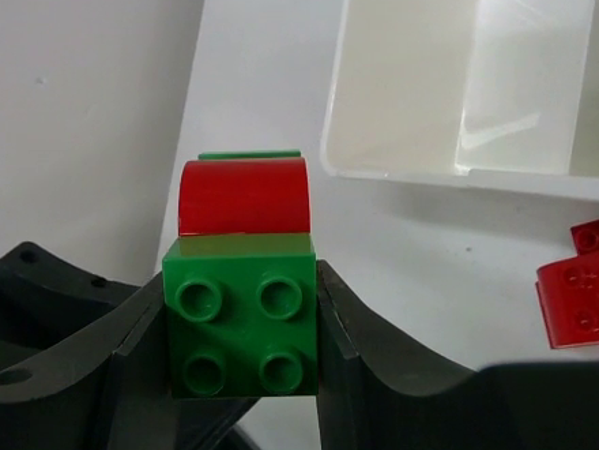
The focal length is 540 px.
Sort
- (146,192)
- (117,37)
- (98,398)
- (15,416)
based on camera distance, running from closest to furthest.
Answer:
1. (15,416)
2. (98,398)
3. (117,37)
4. (146,192)

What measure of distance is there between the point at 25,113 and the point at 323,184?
1.391 feet

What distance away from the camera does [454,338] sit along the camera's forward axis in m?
0.316

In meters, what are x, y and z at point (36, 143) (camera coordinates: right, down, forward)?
(-0.330, -0.101, 0.650)

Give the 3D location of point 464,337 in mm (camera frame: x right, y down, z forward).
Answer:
(93, 63, 310)

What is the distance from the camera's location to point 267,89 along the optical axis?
0.514m

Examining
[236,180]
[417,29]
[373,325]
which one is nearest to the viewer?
[373,325]

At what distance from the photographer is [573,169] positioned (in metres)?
0.202

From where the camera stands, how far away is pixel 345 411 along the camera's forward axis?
0.262 feet

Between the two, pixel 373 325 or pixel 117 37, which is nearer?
pixel 373 325

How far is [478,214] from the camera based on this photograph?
31.0 centimetres

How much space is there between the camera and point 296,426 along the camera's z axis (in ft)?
1.400

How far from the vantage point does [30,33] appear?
2.027ft

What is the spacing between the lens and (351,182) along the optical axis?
1.320 ft

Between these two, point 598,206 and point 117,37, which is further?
point 117,37

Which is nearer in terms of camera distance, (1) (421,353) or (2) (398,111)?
(1) (421,353)

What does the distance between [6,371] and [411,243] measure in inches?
11.75

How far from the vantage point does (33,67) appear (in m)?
0.628

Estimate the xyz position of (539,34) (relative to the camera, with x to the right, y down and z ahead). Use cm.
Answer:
(12.7, -10.1, 28.6)

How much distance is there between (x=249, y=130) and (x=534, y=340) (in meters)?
0.342

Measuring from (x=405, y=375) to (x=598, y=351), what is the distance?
220 mm

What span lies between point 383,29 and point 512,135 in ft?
0.297

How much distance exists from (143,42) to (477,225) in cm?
55.1
